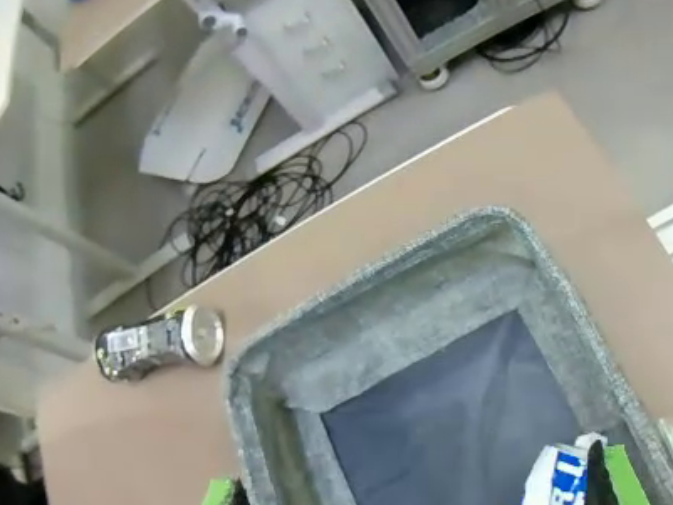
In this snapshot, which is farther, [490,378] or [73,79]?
[73,79]

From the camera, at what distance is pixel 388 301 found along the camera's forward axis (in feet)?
1.323

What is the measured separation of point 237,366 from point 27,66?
2602 millimetres

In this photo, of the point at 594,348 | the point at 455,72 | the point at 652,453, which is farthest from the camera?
the point at 455,72

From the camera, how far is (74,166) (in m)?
2.342

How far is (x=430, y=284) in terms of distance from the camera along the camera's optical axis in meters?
0.402

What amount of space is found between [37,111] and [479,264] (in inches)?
97.28

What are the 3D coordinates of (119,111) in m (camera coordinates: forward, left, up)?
(2.336, 0.880, 0.583)

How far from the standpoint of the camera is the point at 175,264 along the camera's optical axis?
1.834 meters

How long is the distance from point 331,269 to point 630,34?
1.275 m

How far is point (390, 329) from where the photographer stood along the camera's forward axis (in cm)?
42.0

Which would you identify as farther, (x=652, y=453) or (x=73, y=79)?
(x=73, y=79)

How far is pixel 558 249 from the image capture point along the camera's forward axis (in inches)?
16.13

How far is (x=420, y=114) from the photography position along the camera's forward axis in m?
1.564

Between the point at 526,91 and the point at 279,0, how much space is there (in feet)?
2.102

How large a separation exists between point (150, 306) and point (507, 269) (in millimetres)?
1591

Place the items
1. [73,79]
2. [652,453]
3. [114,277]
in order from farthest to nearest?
[73,79] → [114,277] → [652,453]

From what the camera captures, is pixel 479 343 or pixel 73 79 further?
pixel 73 79

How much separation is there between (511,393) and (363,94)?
4.651ft

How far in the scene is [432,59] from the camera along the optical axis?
59.99 inches

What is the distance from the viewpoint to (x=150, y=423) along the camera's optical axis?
510 mm

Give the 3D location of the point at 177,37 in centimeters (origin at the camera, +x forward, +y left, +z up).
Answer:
(235.3, 66.0, 88.9)

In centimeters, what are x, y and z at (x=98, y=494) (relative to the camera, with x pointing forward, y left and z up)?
(51.1, 22.8, -22.0)
